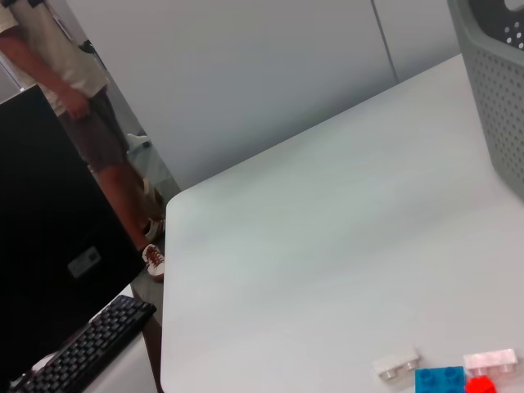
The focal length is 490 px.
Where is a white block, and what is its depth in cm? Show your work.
Pixel: (404, 360)
Edge pixels: (376, 372), (418, 355)
Apparent size = √((418 - 376)² + (372 - 355)²) = 45 px
Real size ≈ 3.1 cm
Distance from the camera = focal length · real size / apparent size = 490 · 3.1 / 45 = 33.8 cm
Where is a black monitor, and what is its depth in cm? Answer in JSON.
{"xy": [70, 257], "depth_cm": 75.6}
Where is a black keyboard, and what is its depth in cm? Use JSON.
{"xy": [74, 368], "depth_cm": 81.9}
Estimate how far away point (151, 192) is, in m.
2.436
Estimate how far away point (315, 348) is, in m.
0.399
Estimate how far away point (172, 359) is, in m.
0.462
